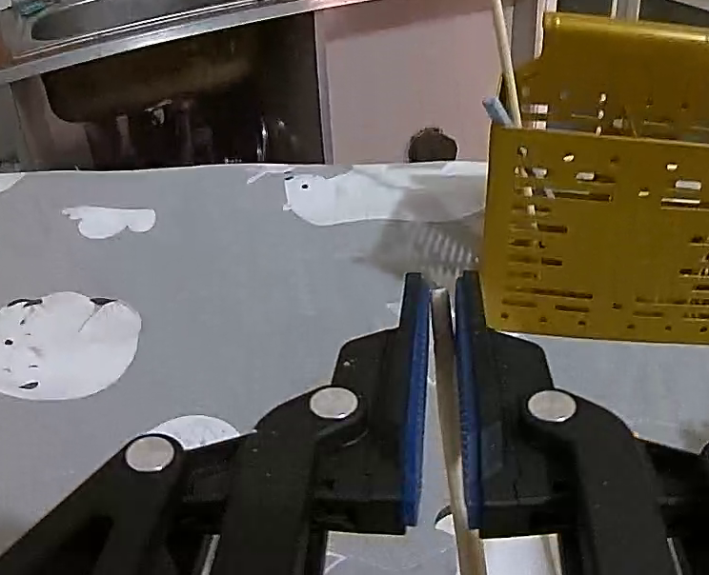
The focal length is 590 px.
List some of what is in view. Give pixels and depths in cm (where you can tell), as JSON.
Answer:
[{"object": "yellow slotted utensil holder", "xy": [631, 245], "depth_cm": 27.8}, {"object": "grey patterned table", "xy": [174, 263], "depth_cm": 39.3}, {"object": "sink", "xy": [135, 15]}]

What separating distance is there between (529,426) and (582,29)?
28.0 centimetres

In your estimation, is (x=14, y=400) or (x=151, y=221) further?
(x=151, y=221)

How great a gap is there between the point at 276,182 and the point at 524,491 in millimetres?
407

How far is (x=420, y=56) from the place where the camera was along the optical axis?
1.20 meters

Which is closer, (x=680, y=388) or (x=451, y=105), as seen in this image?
(x=680, y=388)

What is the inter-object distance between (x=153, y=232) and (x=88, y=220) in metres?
0.06

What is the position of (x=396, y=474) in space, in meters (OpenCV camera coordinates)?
(0.005, 0.023, 0.071)

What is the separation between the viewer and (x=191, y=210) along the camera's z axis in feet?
1.43

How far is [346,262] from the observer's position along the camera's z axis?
1.267ft

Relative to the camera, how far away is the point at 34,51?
0.81 m

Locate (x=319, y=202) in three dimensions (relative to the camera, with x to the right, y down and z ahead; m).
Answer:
(-0.026, -0.062, 0.432)

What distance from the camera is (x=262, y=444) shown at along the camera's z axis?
7.4 centimetres

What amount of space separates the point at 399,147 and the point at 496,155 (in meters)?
1.09

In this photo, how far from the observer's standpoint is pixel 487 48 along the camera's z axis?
4.240ft

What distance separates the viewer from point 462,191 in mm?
430

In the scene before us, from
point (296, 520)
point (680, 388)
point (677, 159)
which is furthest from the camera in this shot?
point (680, 388)

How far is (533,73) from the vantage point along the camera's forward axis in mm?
305
